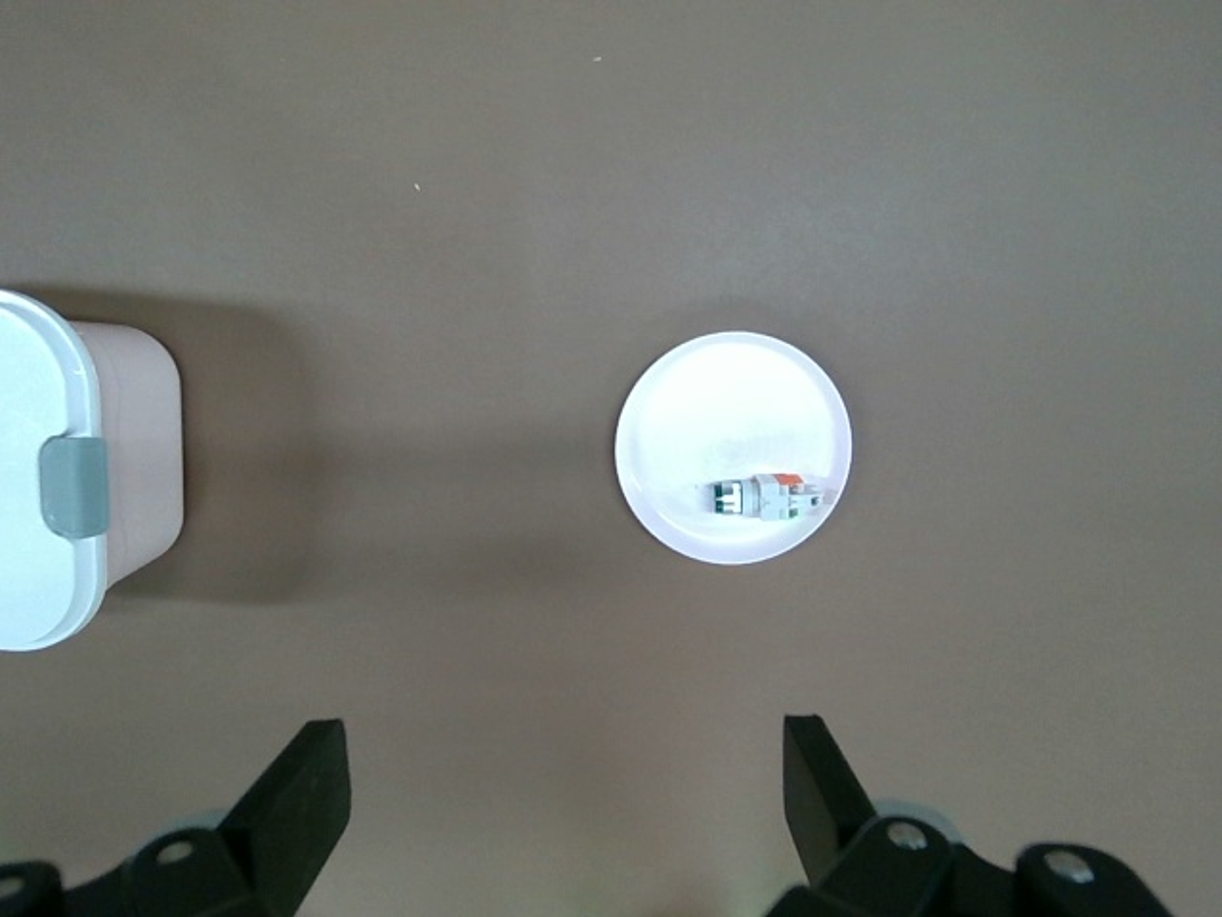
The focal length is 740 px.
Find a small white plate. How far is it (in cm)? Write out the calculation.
Position in the image: (736, 405)
Edge pixels: (615, 447), (850, 447)
Span in the image = 850 - 615 = 235 px
True span ≈ 18.6 cm
Depth = focal length * true span / span in the image = 740 * 18.6 / 235 = 58.6 cm
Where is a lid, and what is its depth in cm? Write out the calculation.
Position in the image: (52, 447)
Edge pixels: (54, 314), (54, 642)
Span in the image = 642 - 314 = 328 px
True span ≈ 21.7 cm
Depth = focal length * true span / span in the image = 740 * 21.7 / 328 = 49.0 cm
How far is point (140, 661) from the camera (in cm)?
65.4
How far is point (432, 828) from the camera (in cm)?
67.0
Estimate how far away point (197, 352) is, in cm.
60.3
